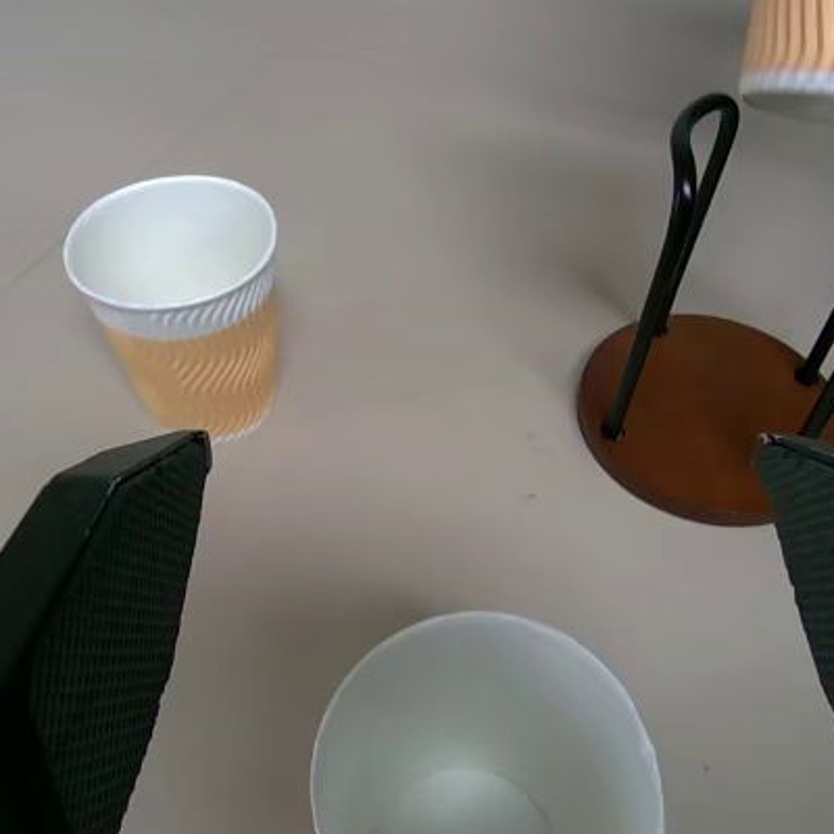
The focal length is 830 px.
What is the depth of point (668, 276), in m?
0.263
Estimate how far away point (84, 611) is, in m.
0.067
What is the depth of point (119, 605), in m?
0.074
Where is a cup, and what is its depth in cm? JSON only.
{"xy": [169, 257], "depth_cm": 32.2}
